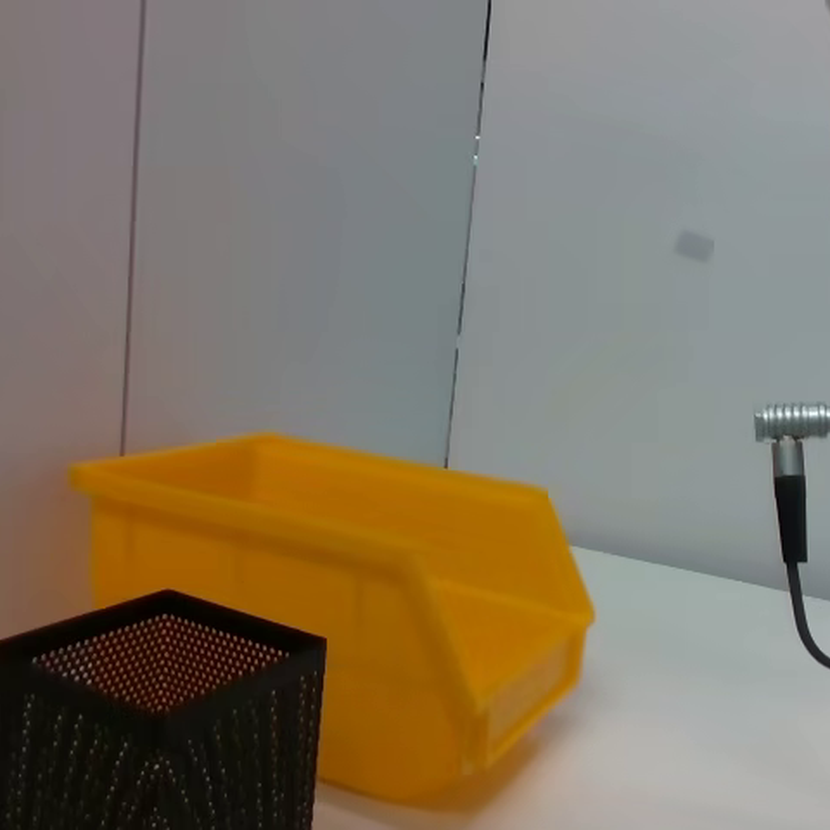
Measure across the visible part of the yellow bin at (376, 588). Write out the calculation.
Real span ≈ 24.0 cm
Edges: (91, 571), (579, 666)
Span in the image = √((579 − 91)² + (666 − 571)²) = 497 px
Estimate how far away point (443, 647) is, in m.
0.43
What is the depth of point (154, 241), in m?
0.57
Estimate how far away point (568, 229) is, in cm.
89.9
